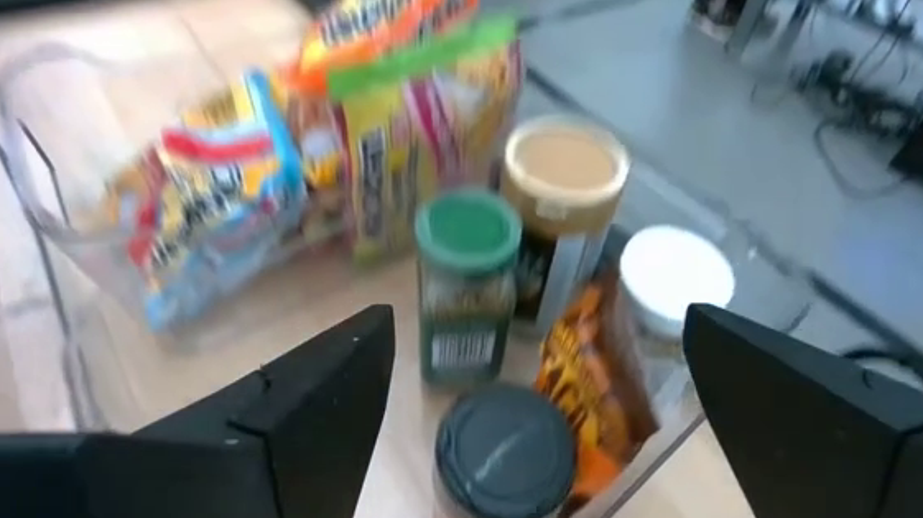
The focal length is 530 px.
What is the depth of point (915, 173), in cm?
185.5
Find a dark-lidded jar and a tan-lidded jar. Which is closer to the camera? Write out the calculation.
Dark-lidded jar: at (500, 453), depth ≈ 16.4 cm
Tan-lidded jar: at (563, 183), depth ≈ 24.2 cm
Comparison: 16.4 < 24.2
Closer: dark-lidded jar
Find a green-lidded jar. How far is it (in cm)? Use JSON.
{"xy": [469, 282], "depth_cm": 21.9}
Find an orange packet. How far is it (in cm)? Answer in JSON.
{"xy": [589, 367], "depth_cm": 19.3}
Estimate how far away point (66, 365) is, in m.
0.28
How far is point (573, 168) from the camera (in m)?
0.25
